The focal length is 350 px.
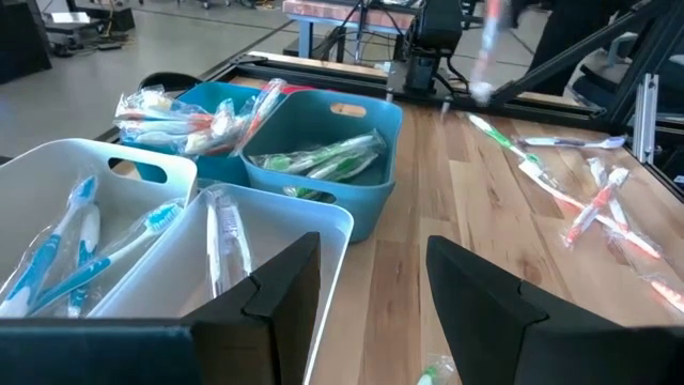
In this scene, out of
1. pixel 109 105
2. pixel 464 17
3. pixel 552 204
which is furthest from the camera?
pixel 109 105

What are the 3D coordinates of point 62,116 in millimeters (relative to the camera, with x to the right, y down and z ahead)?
(-1817, -512, 2207)

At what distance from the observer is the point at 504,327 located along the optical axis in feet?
0.211

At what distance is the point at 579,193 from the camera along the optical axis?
0.456m

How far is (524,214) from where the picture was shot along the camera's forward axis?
40.7 centimetres

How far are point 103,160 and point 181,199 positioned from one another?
81 millimetres

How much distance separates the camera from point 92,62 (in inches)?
120.01

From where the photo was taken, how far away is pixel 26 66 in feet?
8.691

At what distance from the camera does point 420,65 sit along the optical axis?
0.631m

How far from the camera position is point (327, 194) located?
29.6 cm

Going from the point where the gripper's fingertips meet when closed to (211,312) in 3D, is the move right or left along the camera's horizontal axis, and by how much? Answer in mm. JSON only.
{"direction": "left", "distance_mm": 34}

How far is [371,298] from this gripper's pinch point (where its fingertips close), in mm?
192

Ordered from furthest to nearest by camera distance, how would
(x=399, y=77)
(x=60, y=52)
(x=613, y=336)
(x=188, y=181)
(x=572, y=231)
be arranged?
(x=60, y=52), (x=399, y=77), (x=572, y=231), (x=188, y=181), (x=613, y=336)

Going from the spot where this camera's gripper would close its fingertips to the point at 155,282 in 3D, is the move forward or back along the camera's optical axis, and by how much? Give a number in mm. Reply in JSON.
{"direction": "forward", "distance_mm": 120}

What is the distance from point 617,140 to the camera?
0.579 m

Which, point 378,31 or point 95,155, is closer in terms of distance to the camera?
point 95,155

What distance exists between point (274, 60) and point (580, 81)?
2235 millimetres

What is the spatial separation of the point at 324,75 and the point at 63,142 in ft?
1.661

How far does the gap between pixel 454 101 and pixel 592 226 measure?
339 mm

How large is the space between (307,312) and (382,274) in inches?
9.34

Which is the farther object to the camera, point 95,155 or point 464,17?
point 464,17

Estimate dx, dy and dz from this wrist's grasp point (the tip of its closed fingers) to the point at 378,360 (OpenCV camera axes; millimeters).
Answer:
(15, 99, 137)

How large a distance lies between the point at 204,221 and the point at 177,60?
358.1cm

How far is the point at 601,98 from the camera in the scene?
1959mm

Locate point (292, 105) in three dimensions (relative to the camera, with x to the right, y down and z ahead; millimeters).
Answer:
(-65, -113, 435)

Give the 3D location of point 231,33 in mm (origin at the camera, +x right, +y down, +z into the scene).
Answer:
(-1368, -1958, 4167)
